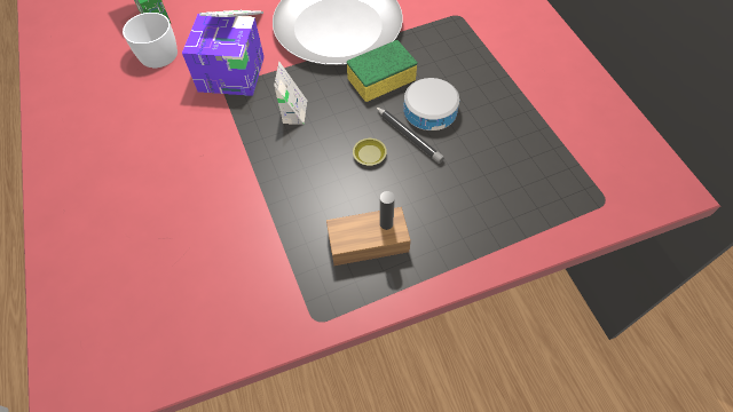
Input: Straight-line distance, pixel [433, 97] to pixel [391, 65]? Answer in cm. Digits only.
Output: 9
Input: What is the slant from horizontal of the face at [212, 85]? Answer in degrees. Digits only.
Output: 90
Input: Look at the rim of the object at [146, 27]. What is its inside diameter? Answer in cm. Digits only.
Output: 7
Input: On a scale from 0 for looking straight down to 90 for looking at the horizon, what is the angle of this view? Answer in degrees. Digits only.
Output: 31
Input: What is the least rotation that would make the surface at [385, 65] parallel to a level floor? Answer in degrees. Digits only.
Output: 0
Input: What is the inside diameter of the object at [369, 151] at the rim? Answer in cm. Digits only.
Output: 5
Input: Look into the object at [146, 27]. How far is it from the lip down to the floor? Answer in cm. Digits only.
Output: 5
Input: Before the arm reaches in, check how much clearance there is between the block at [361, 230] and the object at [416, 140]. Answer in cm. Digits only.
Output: 11
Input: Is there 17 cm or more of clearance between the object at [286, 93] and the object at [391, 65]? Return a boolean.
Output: False
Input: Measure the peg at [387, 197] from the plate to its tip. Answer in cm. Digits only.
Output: 7
